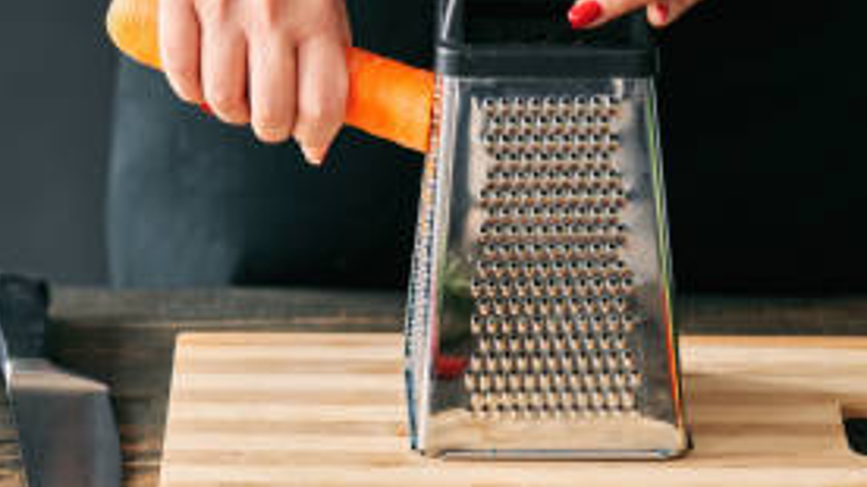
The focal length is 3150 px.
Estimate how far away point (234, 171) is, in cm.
166.5
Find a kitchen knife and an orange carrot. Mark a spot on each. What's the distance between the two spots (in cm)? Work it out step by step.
Kitchen knife: at (54, 425), depth ≈ 137.2 cm
Orange carrot: at (369, 73), depth ≈ 135.2 cm
Difference in the image plane ≈ 20.5 cm
Depth difference = 137.2 - 135.2 = 2.0 cm
Straight-line distance = √(difference in the image plane² + depth difference²) = √(20.5² + 2.0²) = 20.6 cm
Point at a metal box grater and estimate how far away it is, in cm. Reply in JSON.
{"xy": [538, 224], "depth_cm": 133.6}
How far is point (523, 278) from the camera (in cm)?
134.5
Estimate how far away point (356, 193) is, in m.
1.653
